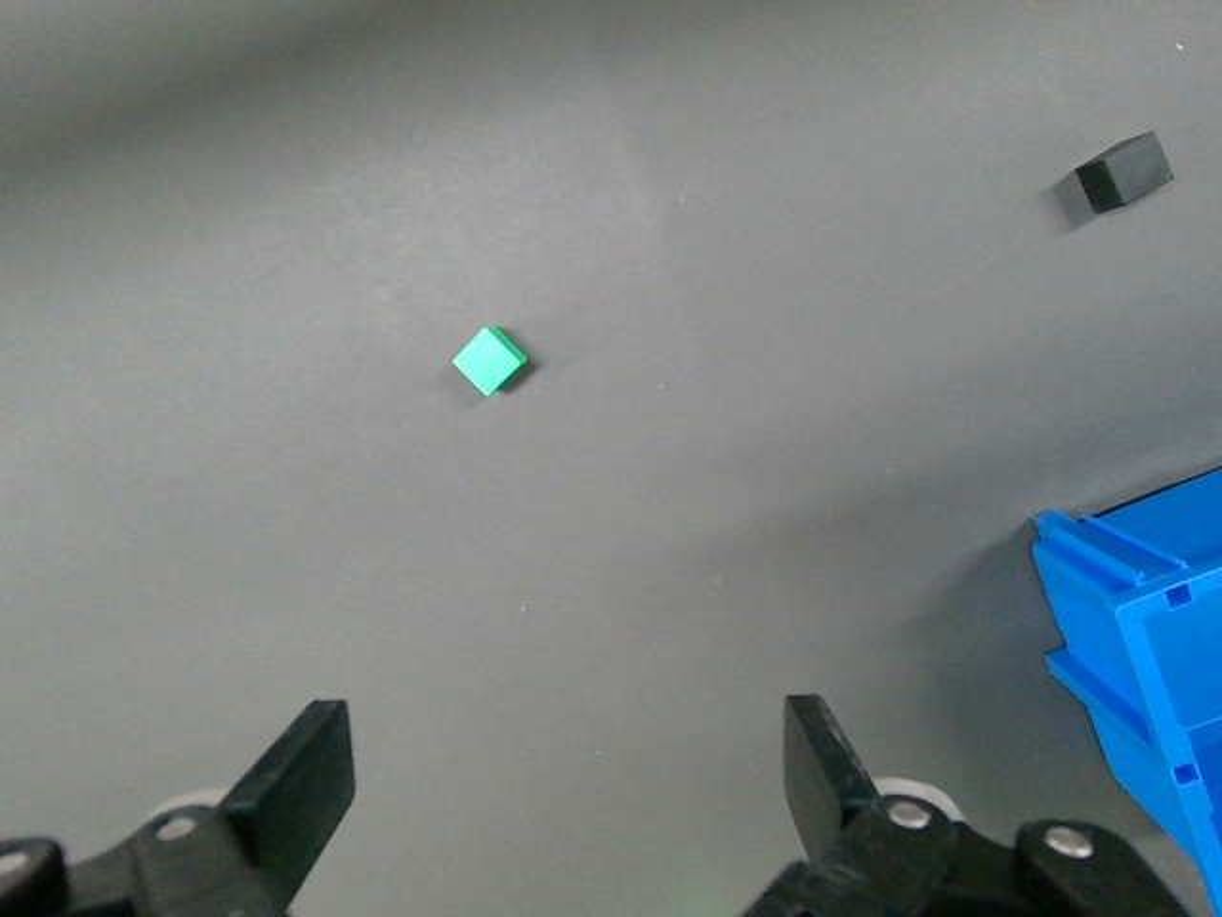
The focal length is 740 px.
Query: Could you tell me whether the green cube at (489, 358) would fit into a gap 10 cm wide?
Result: yes
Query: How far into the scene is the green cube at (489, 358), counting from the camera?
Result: about 550 mm
